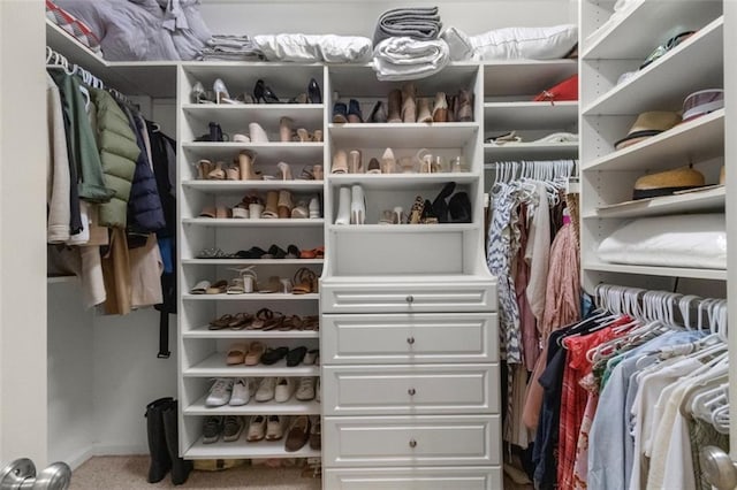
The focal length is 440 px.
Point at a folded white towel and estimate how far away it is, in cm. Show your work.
Location: (409, 59)
Edges: (373, 61), (448, 54)
Apparent size = √((448 − 373)² + (61 − 54)²) = 75 px
True size ≈ 31.8 cm
Distance = focal length × true size ÷ apparent size = 440 × 31.8 ÷ 75 = 186.6 cm
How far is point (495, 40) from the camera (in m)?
1.982
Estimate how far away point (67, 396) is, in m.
2.102
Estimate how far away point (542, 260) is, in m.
1.797
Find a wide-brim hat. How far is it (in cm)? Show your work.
Location: (667, 183)
Edges: (633, 191), (703, 175)
Apparent size = √((703 − 633)² + (191 − 175)²) = 72 px
True size ≈ 21.1 cm
Distance = focal length × true size ÷ apparent size = 440 × 21.1 ÷ 72 = 128.9 cm
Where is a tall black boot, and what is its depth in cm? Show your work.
Location: (158, 439)
Edges: (158, 399), (158, 481)
Apparent size = 481 − 399 = 82 px
True size ≈ 36.4 cm
Distance = focal length × true size ÷ apparent size = 440 × 36.4 ÷ 82 = 195.3 cm
